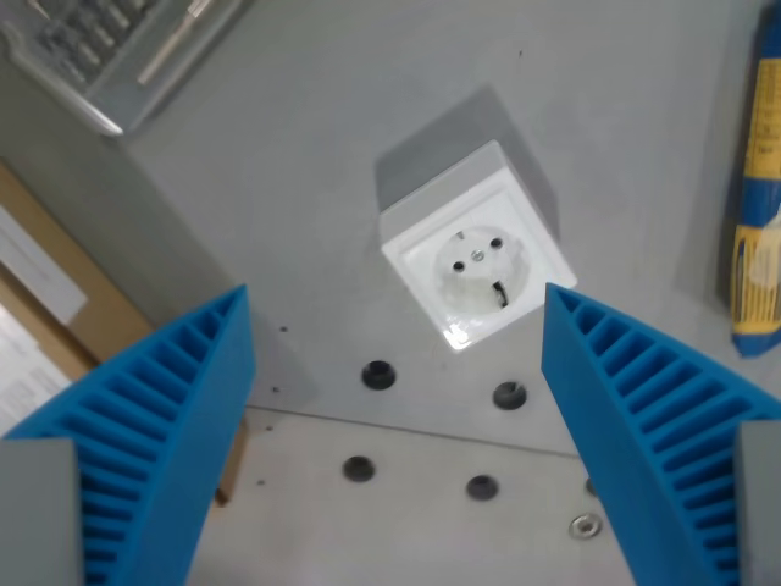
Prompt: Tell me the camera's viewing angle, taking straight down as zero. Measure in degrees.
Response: 24

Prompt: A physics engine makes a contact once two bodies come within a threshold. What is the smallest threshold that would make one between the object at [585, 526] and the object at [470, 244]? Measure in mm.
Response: 155

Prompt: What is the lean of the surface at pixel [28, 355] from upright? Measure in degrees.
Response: 88

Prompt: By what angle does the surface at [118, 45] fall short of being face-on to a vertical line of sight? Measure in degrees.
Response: 3

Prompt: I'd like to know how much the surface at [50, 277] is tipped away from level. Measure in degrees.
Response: 87

